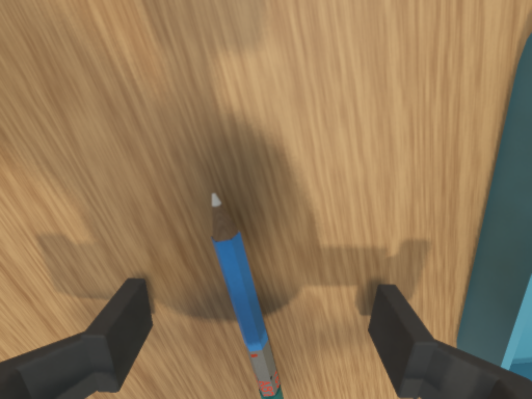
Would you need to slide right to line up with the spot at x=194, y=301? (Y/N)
N

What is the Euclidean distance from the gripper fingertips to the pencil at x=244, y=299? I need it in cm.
around 1.0 centimetres

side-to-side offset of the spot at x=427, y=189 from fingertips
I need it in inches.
2.4 inches right

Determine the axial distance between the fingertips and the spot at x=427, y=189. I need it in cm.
around 0.5 centimetres

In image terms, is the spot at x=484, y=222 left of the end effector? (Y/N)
N

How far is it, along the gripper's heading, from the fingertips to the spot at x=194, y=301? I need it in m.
around 0.005 metres

